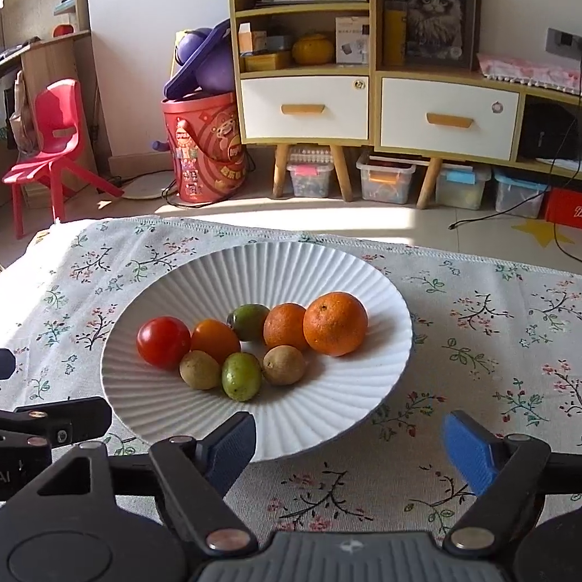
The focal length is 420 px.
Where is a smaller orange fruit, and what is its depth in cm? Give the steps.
Location: (215, 339)
Opposite edges: (209, 355), (225, 323)
Size in the image = √((225 − 209)² + (355 − 323)²) = 36 px
Physical size ≈ 2.4 cm
Depth = focal length × physical size ÷ size in the image = 420 × 2.4 ÷ 36 = 28.0 cm
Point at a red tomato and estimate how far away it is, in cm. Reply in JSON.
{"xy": [163, 342], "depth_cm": 24.6}
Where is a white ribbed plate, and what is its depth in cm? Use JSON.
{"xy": [309, 417], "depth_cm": 22.6}
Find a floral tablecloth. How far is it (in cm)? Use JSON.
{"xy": [548, 367], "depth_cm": 29.5}
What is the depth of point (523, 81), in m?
0.892
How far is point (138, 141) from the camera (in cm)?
141.4
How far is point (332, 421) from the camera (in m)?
0.215
